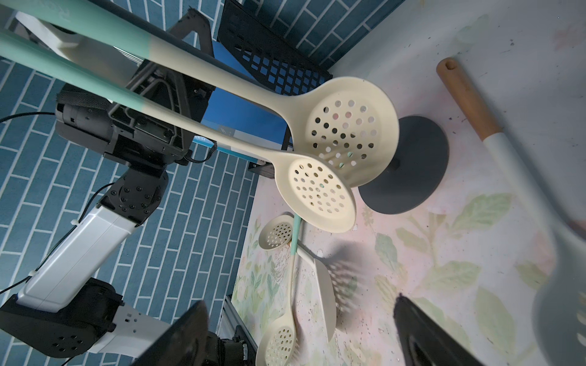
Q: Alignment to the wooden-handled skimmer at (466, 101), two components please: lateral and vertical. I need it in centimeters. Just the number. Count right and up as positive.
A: [19.1, 6.7]
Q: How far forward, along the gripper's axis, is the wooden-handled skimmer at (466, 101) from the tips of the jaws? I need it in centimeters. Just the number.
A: 19.0
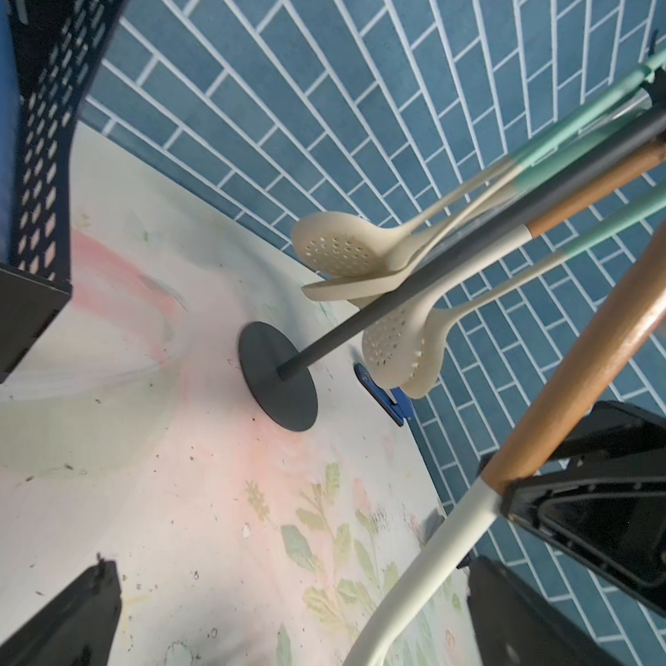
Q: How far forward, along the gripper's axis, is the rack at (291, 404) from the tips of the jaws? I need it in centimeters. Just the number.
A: 31.2
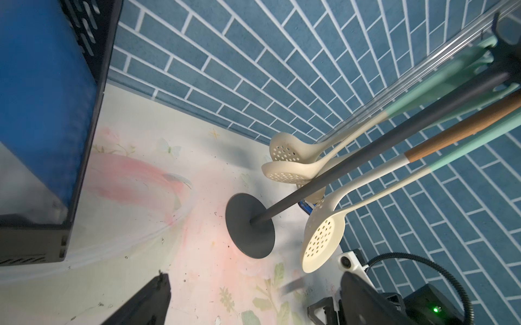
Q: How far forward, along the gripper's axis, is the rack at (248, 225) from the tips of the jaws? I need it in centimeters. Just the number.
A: 24.2
